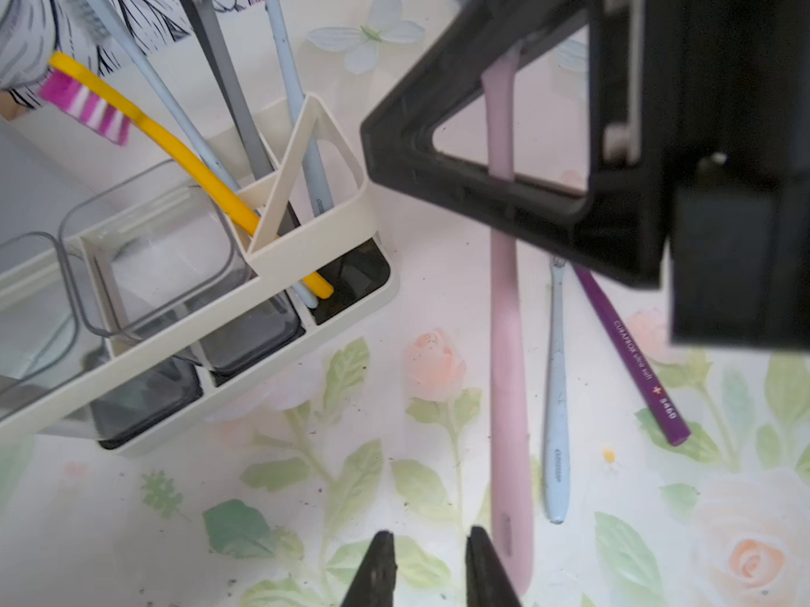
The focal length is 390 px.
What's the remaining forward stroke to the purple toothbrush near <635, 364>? approximately 16.7 cm
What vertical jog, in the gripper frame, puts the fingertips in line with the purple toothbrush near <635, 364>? down: 5.0 cm
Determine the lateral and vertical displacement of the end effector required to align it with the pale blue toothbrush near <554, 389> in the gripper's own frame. right: 8.4 cm, then down: 6.5 cm
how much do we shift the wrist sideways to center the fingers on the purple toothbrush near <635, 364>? right: 13.8 cm
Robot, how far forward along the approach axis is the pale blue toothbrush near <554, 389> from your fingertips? approximately 16.2 cm
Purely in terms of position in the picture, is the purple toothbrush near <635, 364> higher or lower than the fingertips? higher
